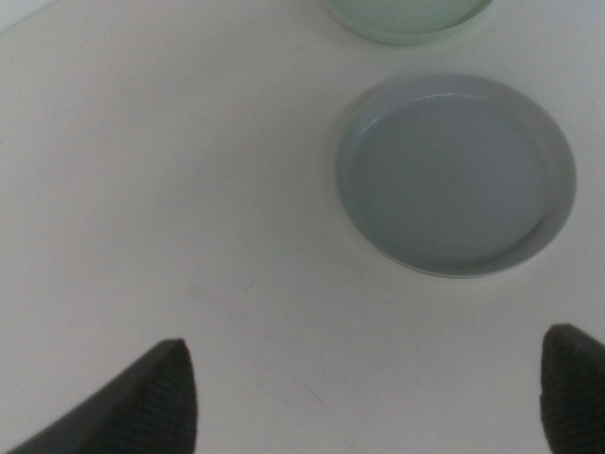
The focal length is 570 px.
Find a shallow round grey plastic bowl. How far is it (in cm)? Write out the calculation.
Position in the image: (455, 170)
Opposite edges: (335, 175), (575, 175)
Span in pixels = 575 − 335 = 240 px
Actual span ≈ 18.1 cm
Depth = focal length × actual span ÷ span in pixels = 570 × 18.1 ÷ 240 = 43.0 cm
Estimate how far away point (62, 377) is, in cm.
40.2
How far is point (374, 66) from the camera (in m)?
0.513
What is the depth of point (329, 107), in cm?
49.5
